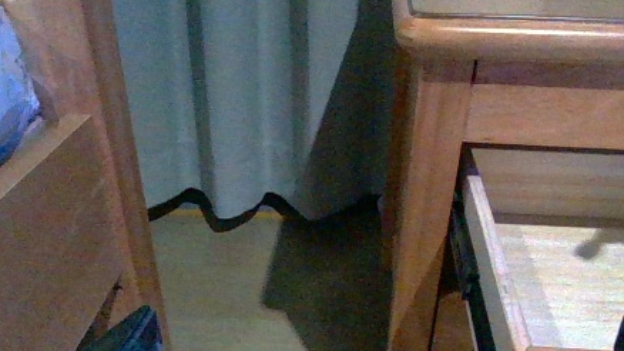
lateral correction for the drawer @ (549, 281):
Right.
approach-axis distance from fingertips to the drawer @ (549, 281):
9 in.
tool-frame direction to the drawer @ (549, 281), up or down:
Down.
